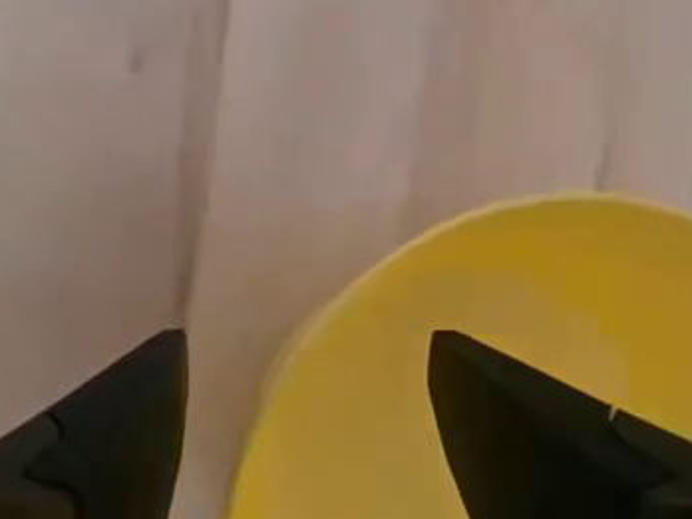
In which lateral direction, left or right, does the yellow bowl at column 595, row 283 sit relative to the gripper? right
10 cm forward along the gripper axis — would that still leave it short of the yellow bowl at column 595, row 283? no
